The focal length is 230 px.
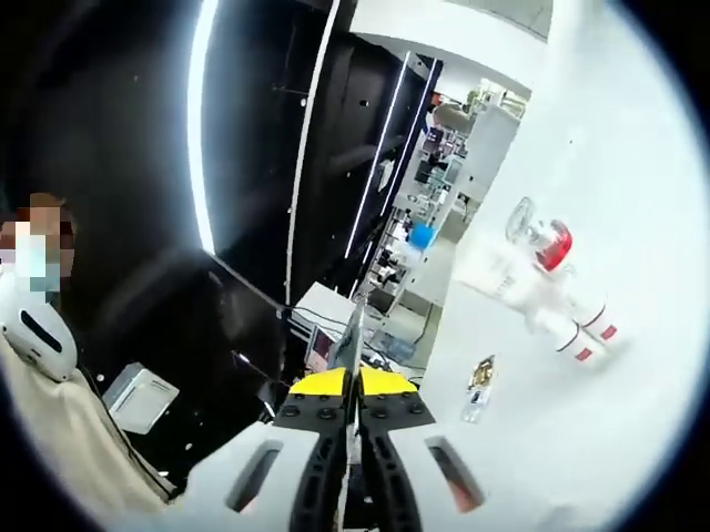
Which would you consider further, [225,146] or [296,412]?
[225,146]

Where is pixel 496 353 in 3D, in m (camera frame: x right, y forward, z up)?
(0.253, 0.335, -0.156)

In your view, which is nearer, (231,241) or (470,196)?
(470,196)

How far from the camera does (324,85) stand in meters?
2.369

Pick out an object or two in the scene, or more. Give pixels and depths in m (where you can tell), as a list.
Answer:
- white table [621, 443]
- small clear bottle [477, 385]
- clear holder [519, 220]
- thin flat packet [351, 338]
- red-capped bottle [551, 246]: 0.132 m

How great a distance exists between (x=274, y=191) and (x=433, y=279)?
92.41 inches

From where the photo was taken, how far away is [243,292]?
0.590 m

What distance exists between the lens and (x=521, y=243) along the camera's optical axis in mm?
155

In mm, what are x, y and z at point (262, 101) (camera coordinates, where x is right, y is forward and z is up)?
(-950, 1859, 1710)

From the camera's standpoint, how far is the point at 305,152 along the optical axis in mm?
2879

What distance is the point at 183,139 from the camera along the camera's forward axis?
132.5 centimetres

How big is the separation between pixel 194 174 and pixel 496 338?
1.952 metres

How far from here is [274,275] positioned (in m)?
3.851

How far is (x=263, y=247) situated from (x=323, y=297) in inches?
78.37

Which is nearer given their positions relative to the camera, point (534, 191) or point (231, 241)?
point (534, 191)

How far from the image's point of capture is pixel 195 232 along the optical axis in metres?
1.897

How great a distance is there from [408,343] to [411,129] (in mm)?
4659

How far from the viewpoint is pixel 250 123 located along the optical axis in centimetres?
191.9
